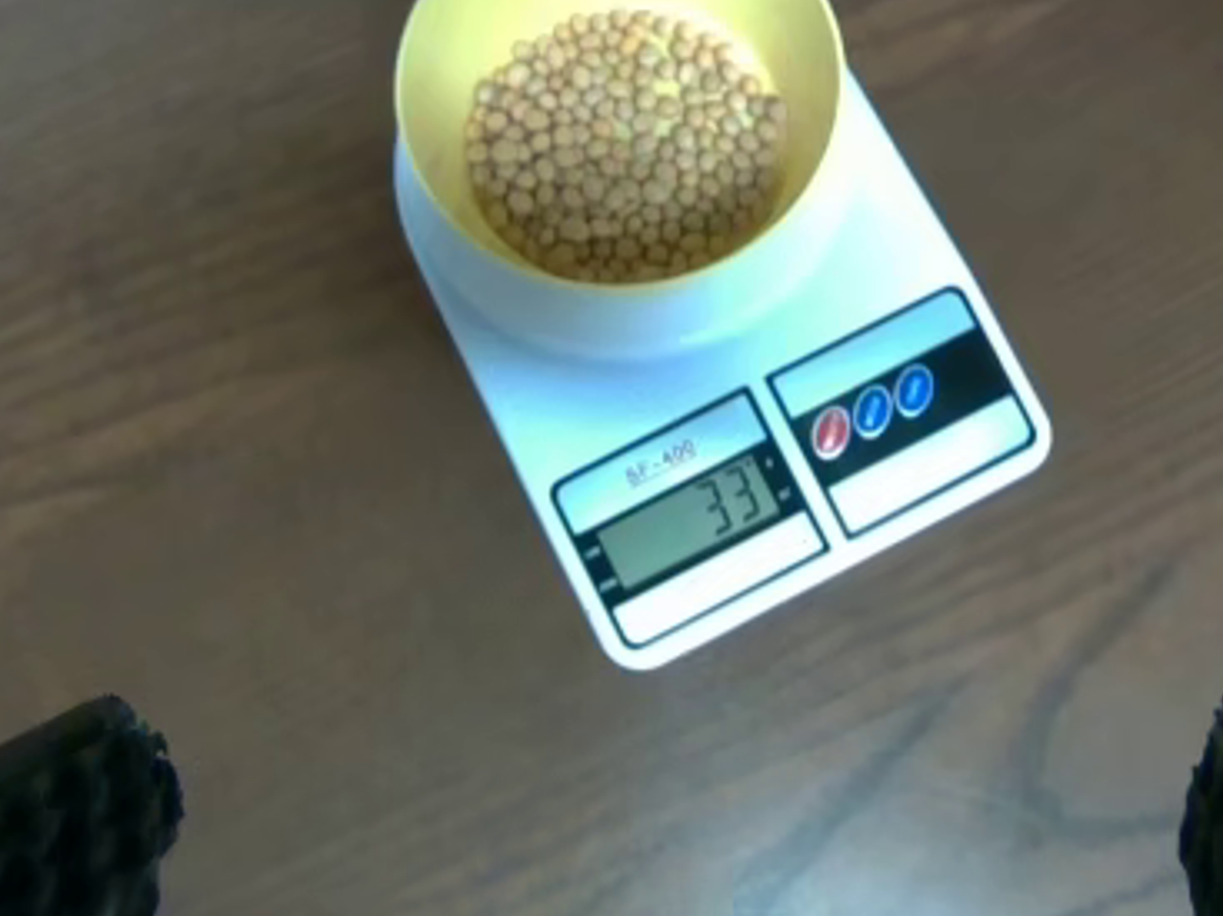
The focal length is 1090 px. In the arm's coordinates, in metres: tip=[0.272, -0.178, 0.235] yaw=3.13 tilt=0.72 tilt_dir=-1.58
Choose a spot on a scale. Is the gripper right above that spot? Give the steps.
Scale: pixel (514, 414)
Where the gripper would land: (687, 714)
Gap right in the picture ≈ -0.052 m
Gap up in the picture ≈ 0.087 m
Picture right, in the arm's axes = (cos(yaw), sin(yaw)) = (cos(3.13), sin(3.13)) = (-1.000, 0.012)
Picture up, in the arm's axes = (-sin(yaw), cos(yaw)) = (-0.012, -1.000)
Move = gap right × picture right + gap up × picture up = -0.052 × (-1.000, 0.012) + 0.087 × (-0.012, -1.000) = (0.051, -0.088) m
Goal = tip + move = (0.272, -0.178) + (0.051, -0.088) = (0.323, -0.266) m
Distance to move = √(0.051² + (-0.088)²) = 0.102 m
Lined up (within 0.02 m)? 0.102 ≥ 0.02, so no
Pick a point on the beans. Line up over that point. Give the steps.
Beans: pixel (624, 131)
Where the gripper would land: (687, 714)
Gap right in the picture ≈ -0.020 m
Gap up in the picture ≈ 0.167 m
Picture right, in the arm's axes = (cos(yaw), sin(yaw)) = (cos(3.13), sin(3.13)) = (-1.000, 0.012)
Picture up, in the arm's axes = (-sin(yaw), cos(yaw)) = (-0.012, -1.000)
Move = gap right × picture right + gap up × picture up = -0.020 × (-1.000, 0.012) + 0.167 × (-0.012, -1.000) = (0.018, -0.167) m
Goal = tip + move = (0.272, -0.178) + (0.018, -0.167) = (0.290, -0.345) m
Distance to move = √(0.018² + (-0.167)²) = 0.168 m
Lined up already (within 0.02 m)? 0.168 ≥ 0.02, so no
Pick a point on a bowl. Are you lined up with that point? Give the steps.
Bowl: pixel (624, 301)
Where the gripper would land: (687, 714)
Gap right in the picture ≈ -0.016 m
Gap up in the picture ≈ 0.104 m
Picture right, in the arm's axes = (cos(yaw), sin(yaw)) = (cos(3.13), sin(3.13)) = (-1.000, 0.012)
Picture up, in the arm's axes = (-sin(yaw), cos(yaw)) = (-0.012, -1.000)
Move = gap right × picture right + gap up × picture up = -0.016 × (-1.000, 0.012) + 0.104 × (-0.012, -1.000) = (0.015, -0.104) m
Goal = tip + move = (0.272, -0.178) + (0.015, -0.104) = (0.287, -0.282) m
Distance to move = √(0.015² + (-0.104)²) = 0.105 m
Lined up (within 0.02 m)? 0.105 ≥ 0.02, so no
